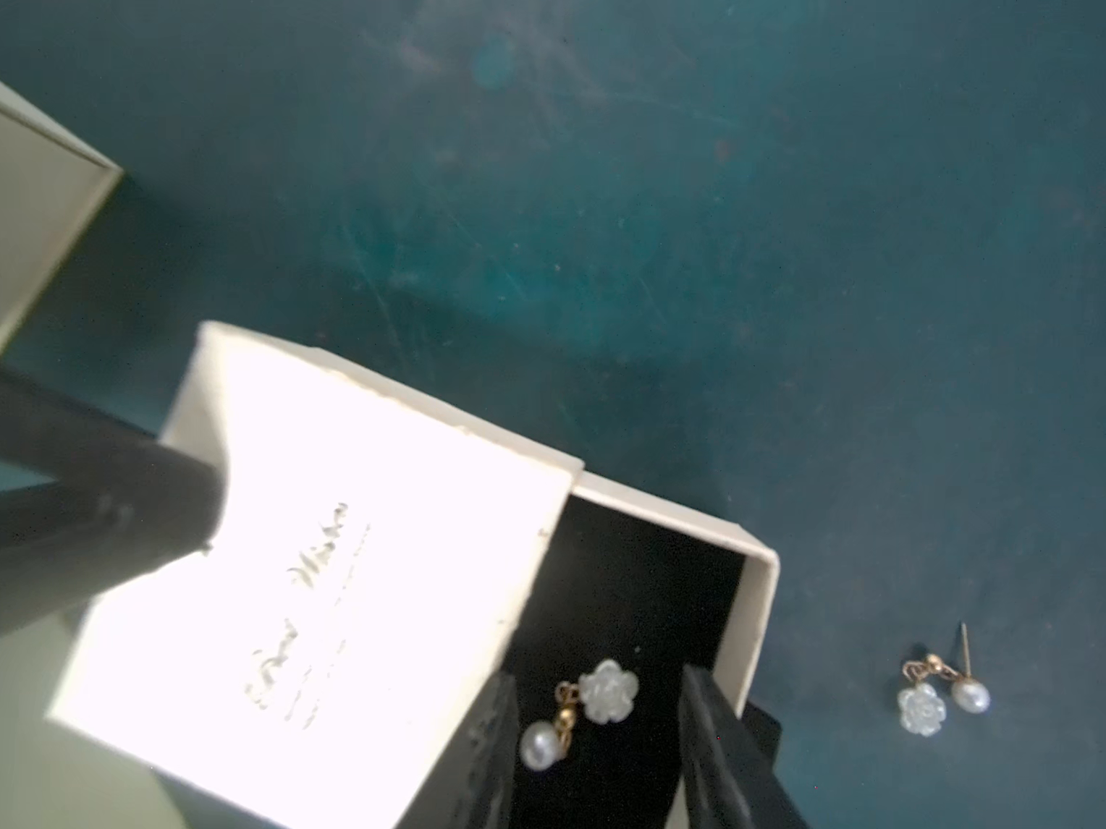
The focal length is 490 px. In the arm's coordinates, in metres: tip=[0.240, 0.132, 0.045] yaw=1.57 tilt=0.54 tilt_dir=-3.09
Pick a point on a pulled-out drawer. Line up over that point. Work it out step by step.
Pulled-out drawer: at (759, 601)
Going straight down, the gripper lands at: (583, 642)
Error right in the picture: about 0.038 m
Error up in the picture: about 0.017 m
Picture right, in the arm's axes = (cos(yaw), sin(yaw)) = (cos(1.57), sin(1.57)) = (0.001, 1.000)
Picture up, in the arm's axes = (-sin(yaw), cos(yaw)) = (-1.000, 0.001)
Move = error right * picture right + error up * picture up = 0.038 * (0.001, 1.000) + 0.017 * (-1.000, 0.001) = (-0.017, 0.038) m
Goal = tip + move = (0.240, 0.132) + (-0.017, 0.038) = (0.223, 0.170) m
Length of the move = sqrt((-0.017)^2 + 0.038^2) = 0.042 m
Lined up before moving (within 0.02 m)? 0.042 >= 0.02, so no
